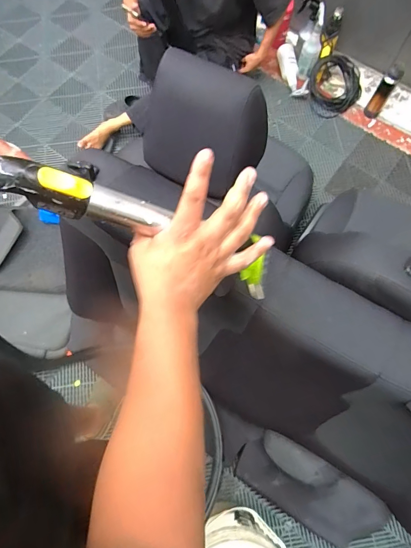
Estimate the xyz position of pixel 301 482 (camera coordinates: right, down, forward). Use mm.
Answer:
(317, 688, 1111)

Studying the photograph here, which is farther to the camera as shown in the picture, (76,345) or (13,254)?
(13,254)

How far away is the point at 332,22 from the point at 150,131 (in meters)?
1.484

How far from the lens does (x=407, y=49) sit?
1.664 meters

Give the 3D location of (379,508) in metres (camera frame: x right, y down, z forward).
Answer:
(0.547, 0.737, 1.059)

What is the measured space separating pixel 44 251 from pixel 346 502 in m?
1.432

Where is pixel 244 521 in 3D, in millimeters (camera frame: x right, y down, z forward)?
(114, 719, 975)

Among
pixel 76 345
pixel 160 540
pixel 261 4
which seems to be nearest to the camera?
pixel 160 540

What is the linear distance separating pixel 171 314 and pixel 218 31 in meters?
1.562

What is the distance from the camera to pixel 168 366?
34.5 centimetres

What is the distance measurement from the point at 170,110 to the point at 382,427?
2.464ft

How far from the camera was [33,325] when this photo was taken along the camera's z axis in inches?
51.09

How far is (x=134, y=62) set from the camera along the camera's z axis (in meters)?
1.680

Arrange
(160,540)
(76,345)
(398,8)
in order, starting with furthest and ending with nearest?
(398,8)
(76,345)
(160,540)

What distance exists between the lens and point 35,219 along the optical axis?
4.738ft

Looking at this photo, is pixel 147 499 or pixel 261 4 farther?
pixel 261 4

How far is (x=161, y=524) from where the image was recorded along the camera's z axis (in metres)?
0.261

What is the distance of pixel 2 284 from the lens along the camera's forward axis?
1.332 m

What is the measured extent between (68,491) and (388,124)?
1902mm

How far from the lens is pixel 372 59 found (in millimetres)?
1724

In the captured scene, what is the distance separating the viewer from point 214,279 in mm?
395

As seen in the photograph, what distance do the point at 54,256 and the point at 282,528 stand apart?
131.8cm

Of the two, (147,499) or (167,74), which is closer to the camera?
(147,499)
